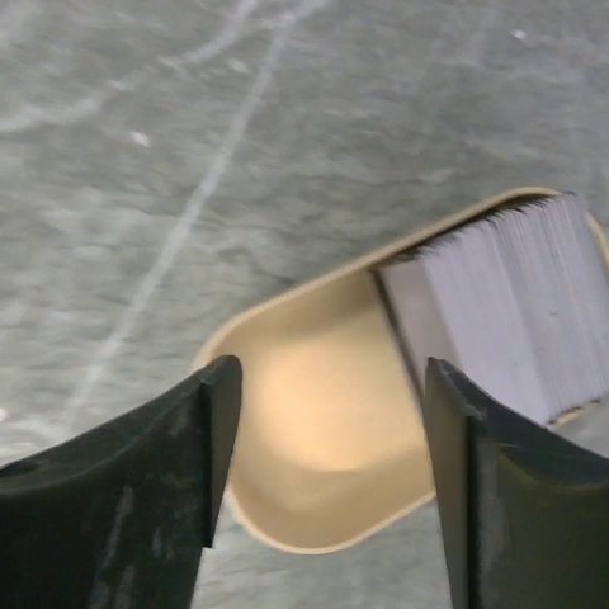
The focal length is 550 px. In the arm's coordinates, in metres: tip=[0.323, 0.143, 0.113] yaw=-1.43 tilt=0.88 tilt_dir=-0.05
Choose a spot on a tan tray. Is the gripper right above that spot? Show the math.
Tan tray: at (329, 466)
Spot straight below the gripper: (288, 340)
Offset right in the image ~ 0.020 m
Offset up in the image ~ -0.060 m
Image right, in the arm's axes = (cos(yaw), sin(yaw)) = (cos(-1.43), sin(-1.43)) = (0.140, -0.990)
Image up, in the arm's axes = (-sin(yaw), cos(yaw)) = (0.990, 0.140)
Move = offset right * image right + offset up * image up = 0.020 * (0.140, -0.990) + (-0.060) * (0.990, 0.140) = (-0.057, -0.028) m
Target = tip + move = (0.323, 0.143) + (-0.057, -0.028) = (0.266, 0.115) m
Length of the move = sqrt((-0.057)**2 + (-0.028)**2) = 0.064 m
Lined up (within 0.02 m)? 0.064 >= 0.02, so no
